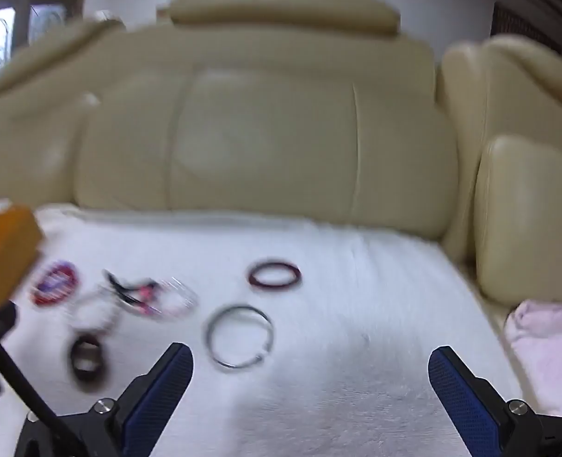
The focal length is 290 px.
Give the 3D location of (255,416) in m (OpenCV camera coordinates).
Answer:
(-0.023, 0.140, 0.180)

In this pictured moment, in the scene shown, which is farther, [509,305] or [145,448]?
[509,305]

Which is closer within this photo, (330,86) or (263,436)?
(263,436)

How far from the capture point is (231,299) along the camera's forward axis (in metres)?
0.285

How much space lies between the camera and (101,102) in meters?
0.472

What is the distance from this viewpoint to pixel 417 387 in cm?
20.1

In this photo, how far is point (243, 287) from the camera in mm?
300

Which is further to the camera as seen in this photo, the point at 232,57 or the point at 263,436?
the point at 232,57

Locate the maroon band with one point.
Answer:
[275, 275]

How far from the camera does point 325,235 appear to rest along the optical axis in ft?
1.318

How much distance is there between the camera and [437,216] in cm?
45.2

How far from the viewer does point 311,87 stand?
0.422 metres

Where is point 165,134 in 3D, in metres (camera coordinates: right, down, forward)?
(-0.180, -0.149, 0.403)

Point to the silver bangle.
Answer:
[239, 337]

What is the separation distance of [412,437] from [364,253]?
0.249 metres

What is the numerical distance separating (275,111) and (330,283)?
266mm

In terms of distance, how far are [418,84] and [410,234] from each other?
0.350 meters

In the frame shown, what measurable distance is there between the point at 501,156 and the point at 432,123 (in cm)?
14.6

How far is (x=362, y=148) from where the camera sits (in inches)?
16.21
